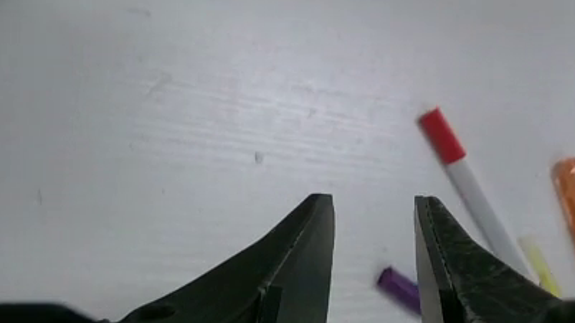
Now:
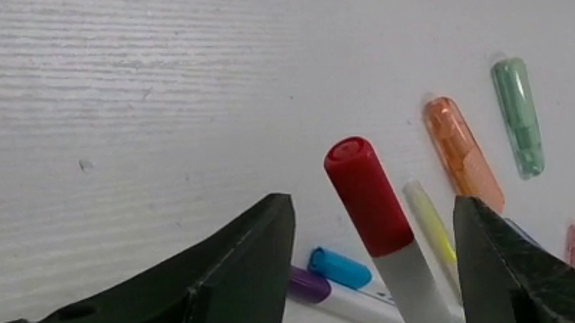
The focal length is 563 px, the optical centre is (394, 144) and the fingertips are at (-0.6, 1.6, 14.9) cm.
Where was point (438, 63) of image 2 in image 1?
[573, 128]
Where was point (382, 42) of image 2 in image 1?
[519, 101]
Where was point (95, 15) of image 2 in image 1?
[285, 49]
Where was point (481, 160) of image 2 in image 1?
out of view
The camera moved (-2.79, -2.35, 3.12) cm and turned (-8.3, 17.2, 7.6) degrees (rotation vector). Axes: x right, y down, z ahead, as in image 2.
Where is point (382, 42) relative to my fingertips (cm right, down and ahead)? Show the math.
In image 1: (519, 101)
Lens distortion: small
Without the rotation = (519, 101) rotated by (8.3, -17.2, -7.6) degrees = (337, 14)
Shift in x = 337 − 382 = -45 px
Pixels from centre = 337 − 394 = -57 px
Depth = (focal length × move right − pixels from centre × move ahead) ÷ shift = (563 × (-2.79) − (-57) × 3.12) ÷ (-45) = (-1570.77 − (-177.84)) ÷ (-45) = -1392.93 ÷ (-45) = 31.0 cm
Right of the camera = (x − centre x) × depth ÷ focal length = (382 − 394) × 31.0 ÷ 563 = -0.7 cm
Down from the camera = (y − centre y) × depth ÷ focal length = (42 − 144) × 31.0 ÷ 563 = -5.6 cm
From the fingertips = (right, down, depth) − fingertips = (-0.7, -5.6, 31.0) − (-0.6, 1.6, 14.9) = (-0.1, -7.2, 16.1) cm
Between the fingers? no
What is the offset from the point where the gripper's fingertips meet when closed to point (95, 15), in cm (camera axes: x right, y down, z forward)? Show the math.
In image 1: (285, 49)
Lens distortion: small
Without the rotation = (285, 49) rotated by (8.3, -17.2, -7.6) degrees = (65, -25)
Shift in y = -25 − 15 = -40 px
Pixels from centre = -25 − 144 = -169 px
Depth = (focal length × move down − pixels from centre × move ahead) ÷ shift = (563 × (-2.35) − (-169) × 3.12) ÷ (-40) = (-1323.05 − (-527.28)) ÷ (-40) = -795.77 ÷ (-40) = 19.9 cm
Right of the camera = (x − centre x) × depth ÷ focal length = (95 − 394) × 19.9 ÷ 563 = -10.6 cm
Down from the camera = (y − centre y) × depth ÷ focal length = (15 − 144) × 19.9 ÷ 563 = -4.6 cm
From the fingertips = (right, down, depth) − fingertips = (-10.6, -4.6, 19.9) − (-0.6, 1.6, 14.9) = (-10.0, -6.2, 5.0) cm
Between the fingers? no
